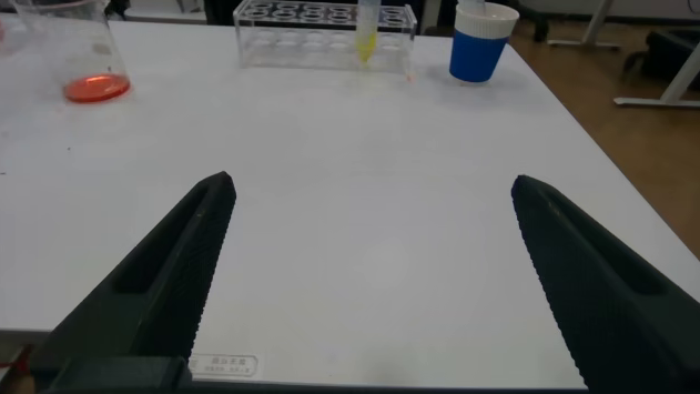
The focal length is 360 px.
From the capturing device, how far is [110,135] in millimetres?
376

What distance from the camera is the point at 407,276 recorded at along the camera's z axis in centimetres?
26.3

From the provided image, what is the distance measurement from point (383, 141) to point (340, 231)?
0.453ft

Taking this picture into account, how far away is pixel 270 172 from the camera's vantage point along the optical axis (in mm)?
344

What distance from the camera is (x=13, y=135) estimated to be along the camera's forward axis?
368 mm

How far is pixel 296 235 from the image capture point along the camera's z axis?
288mm

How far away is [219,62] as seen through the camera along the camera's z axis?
0.519 metres

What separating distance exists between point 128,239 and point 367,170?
213 mm

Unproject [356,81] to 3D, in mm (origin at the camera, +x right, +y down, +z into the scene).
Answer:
(9, -157, 493)

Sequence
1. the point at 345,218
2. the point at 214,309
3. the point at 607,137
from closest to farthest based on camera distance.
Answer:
the point at 214,309
the point at 345,218
the point at 607,137

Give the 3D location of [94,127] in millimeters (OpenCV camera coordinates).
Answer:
(-278, -76, 387)

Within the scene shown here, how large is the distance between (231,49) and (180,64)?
0.275ft

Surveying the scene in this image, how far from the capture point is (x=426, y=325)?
236 mm

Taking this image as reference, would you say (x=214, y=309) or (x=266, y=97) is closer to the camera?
(x=214, y=309)

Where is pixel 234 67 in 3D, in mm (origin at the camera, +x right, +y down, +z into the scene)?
(-163, -183, 508)

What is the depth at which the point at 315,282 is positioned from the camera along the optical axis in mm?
256

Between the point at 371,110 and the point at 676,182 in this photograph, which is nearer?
the point at 371,110

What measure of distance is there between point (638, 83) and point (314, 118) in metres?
2.722

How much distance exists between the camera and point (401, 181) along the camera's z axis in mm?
343

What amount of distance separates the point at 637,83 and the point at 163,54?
278.8 cm

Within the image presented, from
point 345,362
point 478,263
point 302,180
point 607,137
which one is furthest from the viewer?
point 607,137

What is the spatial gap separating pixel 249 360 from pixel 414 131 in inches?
11.49
